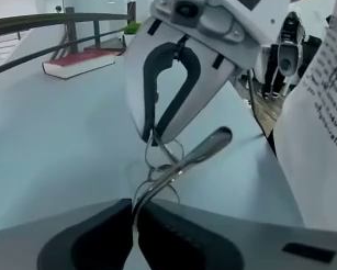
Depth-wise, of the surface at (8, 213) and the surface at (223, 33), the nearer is the surface at (223, 33).
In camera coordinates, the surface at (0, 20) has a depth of 401 mm.
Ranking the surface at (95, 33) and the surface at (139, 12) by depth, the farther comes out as the surface at (139, 12).
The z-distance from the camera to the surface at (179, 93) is 151 mm.
